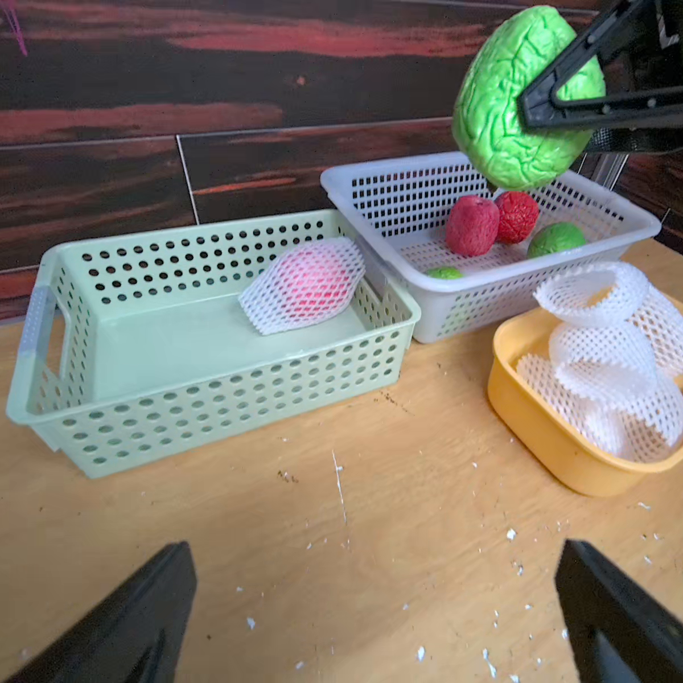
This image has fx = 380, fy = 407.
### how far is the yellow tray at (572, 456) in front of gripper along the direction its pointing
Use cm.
16.4

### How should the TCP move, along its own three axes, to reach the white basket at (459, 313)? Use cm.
9.3 to the right, 6.1 down, 30.0 forward

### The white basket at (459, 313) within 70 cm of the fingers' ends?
Yes.

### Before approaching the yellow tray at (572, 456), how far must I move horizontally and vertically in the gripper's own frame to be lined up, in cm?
15.6 to the right, 11.5 down

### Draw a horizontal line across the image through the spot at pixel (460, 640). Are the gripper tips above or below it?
Above.

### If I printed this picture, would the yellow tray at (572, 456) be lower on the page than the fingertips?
No.

